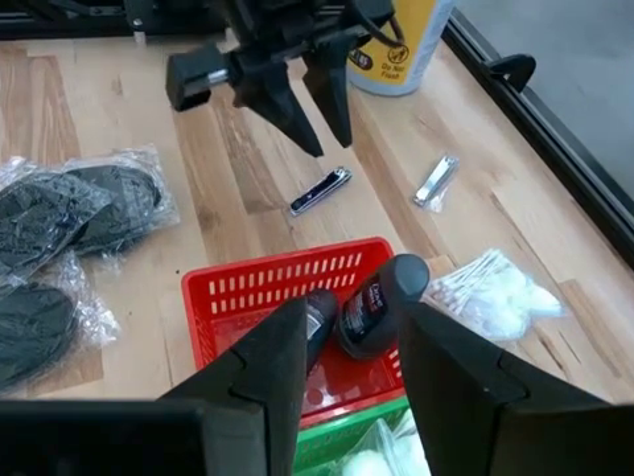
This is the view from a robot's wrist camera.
Find the distance between the small silver tube located at (x=321, y=189) and the camera. A rough figure will do.
Answer:
41 cm
the depth at the spot at (x=71, y=249)? A rough figure will do.
Answer:
32 cm
The spot at (x=168, y=325) is it farther from camera than the spot at (x=395, y=152)?
Answer:
no
What distance separates the small silver tube located at (x=321, y=189) from the spot at (x=367, y=233)? A rough figure will do.
Answer:
6 cm
